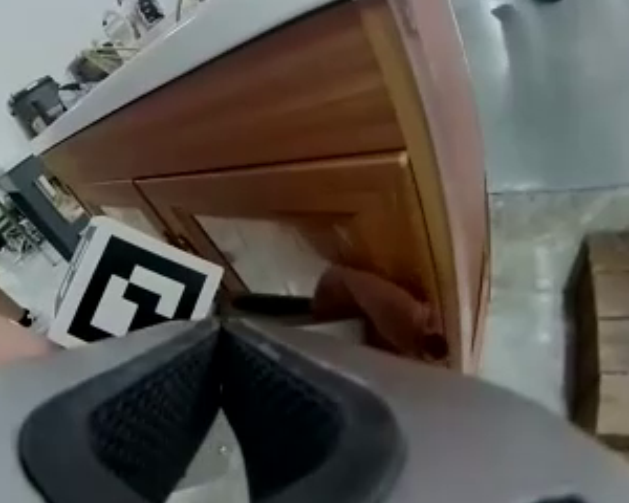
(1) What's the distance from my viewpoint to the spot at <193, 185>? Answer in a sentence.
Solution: The range from the camera to the spot at <193, 185> is 23.9 cm.
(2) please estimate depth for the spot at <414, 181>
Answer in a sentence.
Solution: The distance from the camera to the spot at <414, 181> comes out to 15.3 cm.
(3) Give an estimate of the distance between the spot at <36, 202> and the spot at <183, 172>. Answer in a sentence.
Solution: The actual distance between the spot at <36, 202> and the spot at <183, 172> is close to 102.9 cm.
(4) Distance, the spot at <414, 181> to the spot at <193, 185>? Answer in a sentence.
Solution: Measured point to point, the spot at <414, 181> and the spot at <193, 185> are 16.9 cm apart.
